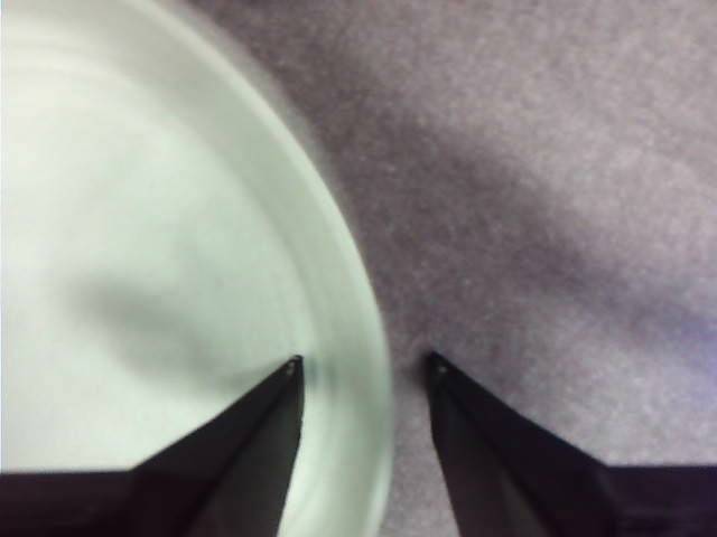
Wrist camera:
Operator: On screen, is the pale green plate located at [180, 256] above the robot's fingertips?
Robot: Yes.
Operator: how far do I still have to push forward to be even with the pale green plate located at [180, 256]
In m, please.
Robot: 0.014 m ahead.
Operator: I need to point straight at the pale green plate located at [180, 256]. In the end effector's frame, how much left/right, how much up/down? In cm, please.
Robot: It's 5.0 cm to the left and 2.7 cm up.
